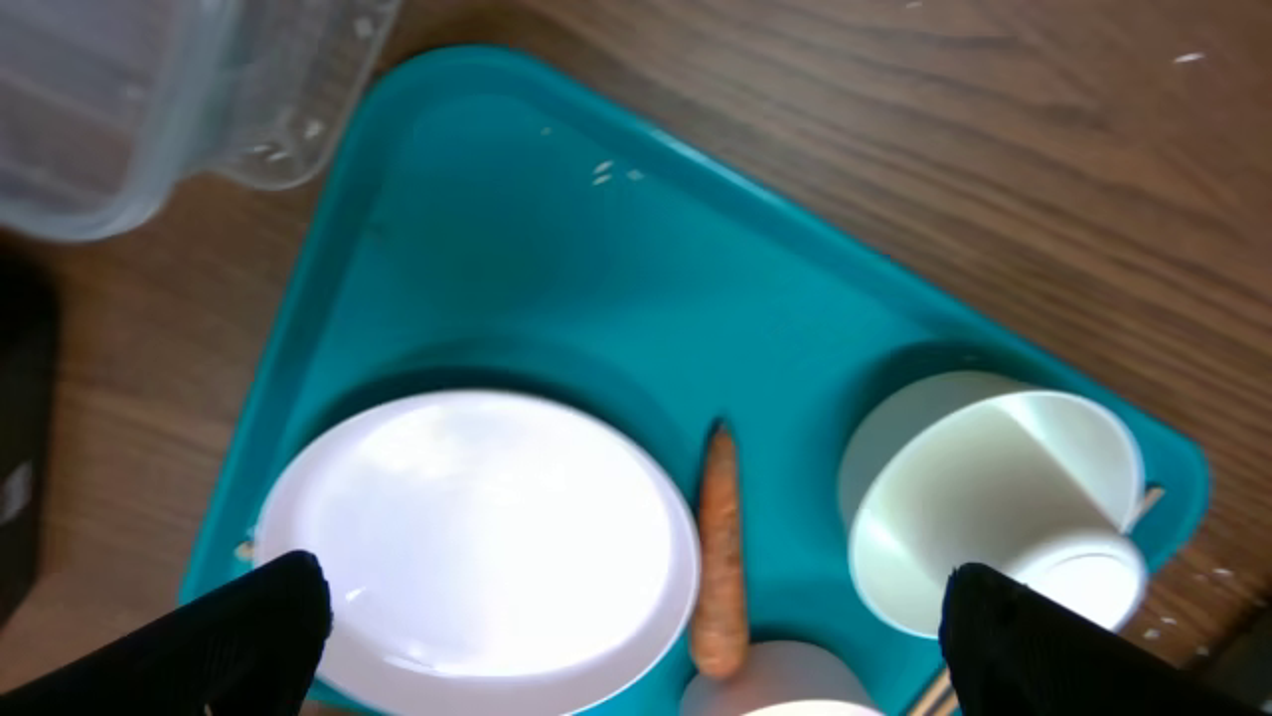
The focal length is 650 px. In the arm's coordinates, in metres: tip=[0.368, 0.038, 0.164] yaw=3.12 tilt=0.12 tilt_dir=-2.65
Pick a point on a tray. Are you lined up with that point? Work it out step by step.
Tray: pixel (545, 257)
Spot straight below the gripper: (592, 277)
Error right in the image ≈ -0.017 m
Error up in the image ≈ 0.008 m
Image right, in the arm's axes = (cos(yaw), sin(yaw)) = (cos(3.12), sin(3.12)) = (-1.000, 0.022)
Image up, in the arm's axes = (-sin(yaw), cos(yaw)) = (-0.022, -1.000)
Move = error right × image right + error up × image up = -0.017 × (-1.000, 0.022) + 0.008 × (-0.022, -1.000) = (0.017, -0.008) m
New position = tip + move = (0.368, 0.038) + (0.017, -0.008) = (0.385, 0.030) m
Distance to move = √(0.017² + (-0.008)²) = 0.019 m
Lined up (within 0.02 m)? 0.019 < 0.02, so yes
